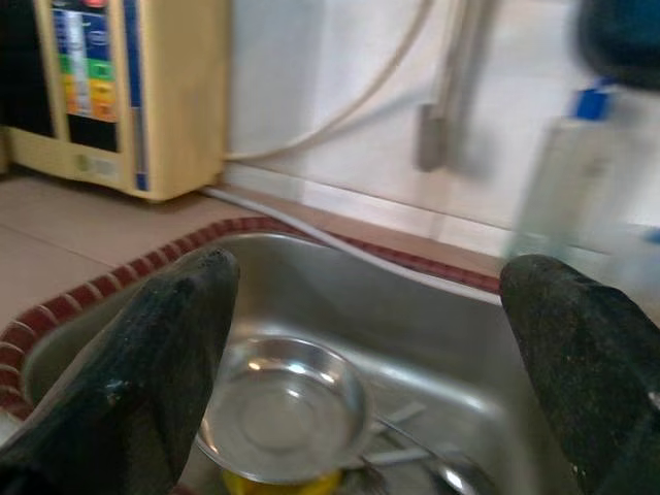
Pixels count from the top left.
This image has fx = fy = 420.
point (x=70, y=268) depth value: 35 cm
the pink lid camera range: not visible
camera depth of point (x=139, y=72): 40 cm
